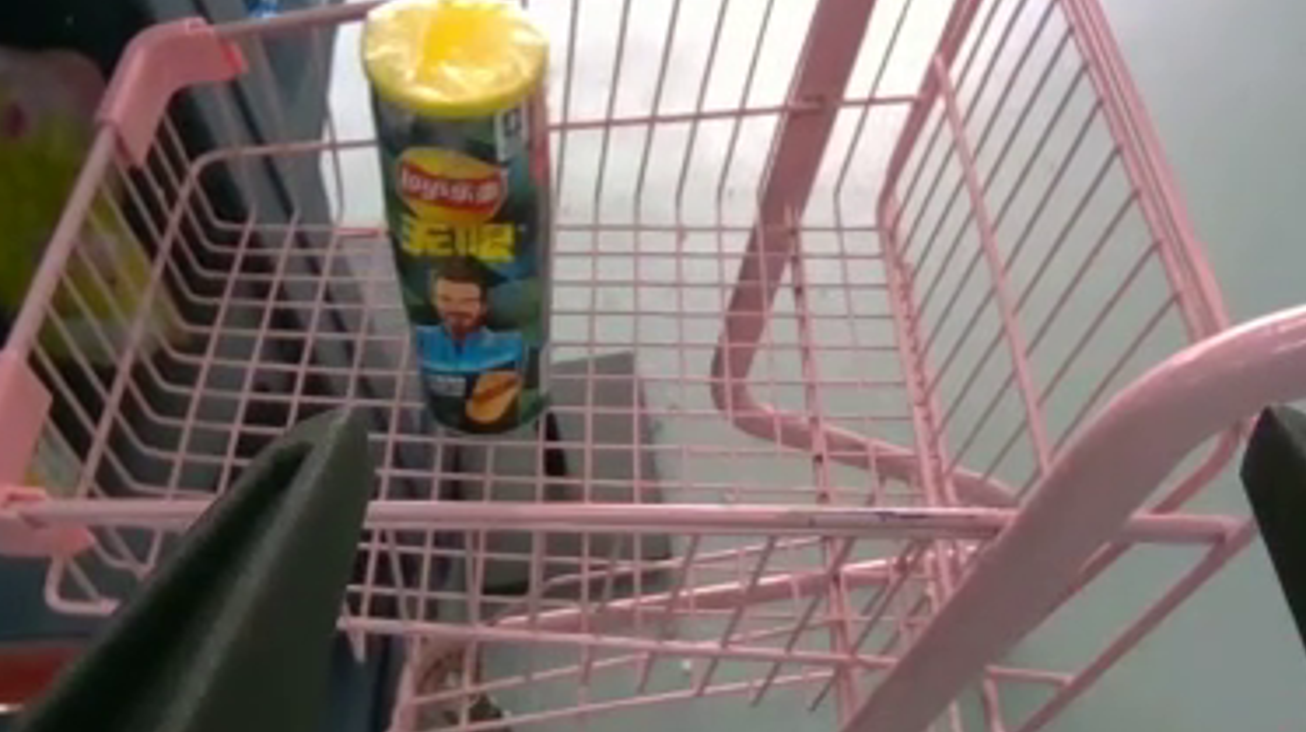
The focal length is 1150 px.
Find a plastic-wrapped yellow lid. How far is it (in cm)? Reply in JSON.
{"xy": [449, 43], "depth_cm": 39.7}
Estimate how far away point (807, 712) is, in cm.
105.4
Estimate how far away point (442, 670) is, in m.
0.999
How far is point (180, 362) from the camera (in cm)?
68.0
